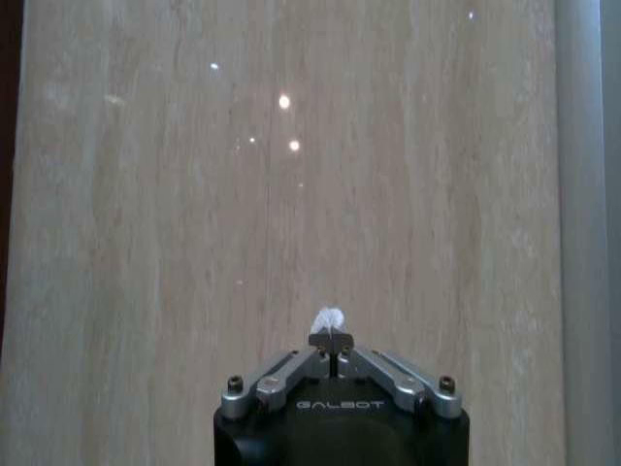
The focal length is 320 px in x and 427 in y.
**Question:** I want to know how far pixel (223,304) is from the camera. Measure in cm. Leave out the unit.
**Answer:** 28

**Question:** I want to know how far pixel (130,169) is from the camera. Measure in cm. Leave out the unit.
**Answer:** 29

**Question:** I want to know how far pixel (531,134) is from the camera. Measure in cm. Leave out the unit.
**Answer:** 28

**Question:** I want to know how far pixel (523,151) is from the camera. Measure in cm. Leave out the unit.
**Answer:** 28

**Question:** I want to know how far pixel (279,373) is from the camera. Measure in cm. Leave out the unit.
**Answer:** 14

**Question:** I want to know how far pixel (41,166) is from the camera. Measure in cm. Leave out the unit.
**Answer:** 29

